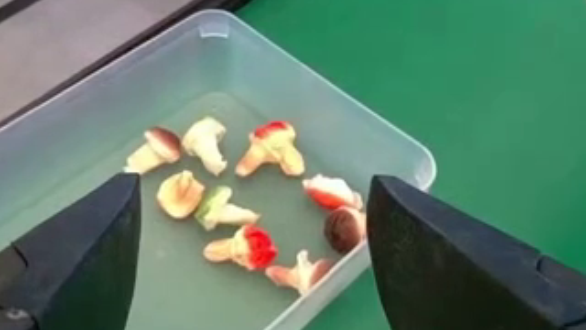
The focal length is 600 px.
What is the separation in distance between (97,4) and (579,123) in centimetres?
159.8

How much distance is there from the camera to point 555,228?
1.270 ft

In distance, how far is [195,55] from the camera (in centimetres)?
39.7

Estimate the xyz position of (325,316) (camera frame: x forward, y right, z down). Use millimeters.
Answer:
(340, 15, 81)

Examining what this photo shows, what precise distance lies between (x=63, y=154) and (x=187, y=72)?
102 millimetres

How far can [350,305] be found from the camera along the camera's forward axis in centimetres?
34.6

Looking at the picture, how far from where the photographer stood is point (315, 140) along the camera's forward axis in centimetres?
38.8

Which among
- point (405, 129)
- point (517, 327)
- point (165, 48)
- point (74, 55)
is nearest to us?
point (517, 327)

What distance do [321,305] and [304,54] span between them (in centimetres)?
21.2

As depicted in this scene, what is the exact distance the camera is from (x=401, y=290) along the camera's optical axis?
0.312ft

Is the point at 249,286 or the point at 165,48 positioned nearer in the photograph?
the point at 249,286

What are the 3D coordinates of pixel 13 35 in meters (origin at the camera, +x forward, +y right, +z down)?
(1.639, -0.833, -0.383)

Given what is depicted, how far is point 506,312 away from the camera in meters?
0.069

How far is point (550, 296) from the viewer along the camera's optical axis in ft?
0.227

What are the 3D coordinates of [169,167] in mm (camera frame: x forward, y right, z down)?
(384, -81, 2)

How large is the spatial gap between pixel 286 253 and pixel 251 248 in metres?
0.026

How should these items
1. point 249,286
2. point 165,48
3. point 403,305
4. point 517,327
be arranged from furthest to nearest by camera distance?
point 165,48, point 249,286, point 403,305, point 517,327

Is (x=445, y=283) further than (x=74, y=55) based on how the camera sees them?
No

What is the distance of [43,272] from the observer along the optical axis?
6.8 cm

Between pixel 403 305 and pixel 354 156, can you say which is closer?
pixel 403 305

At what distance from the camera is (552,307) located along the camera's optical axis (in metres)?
0.067

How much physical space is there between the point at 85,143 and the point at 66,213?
29.9 centimetres
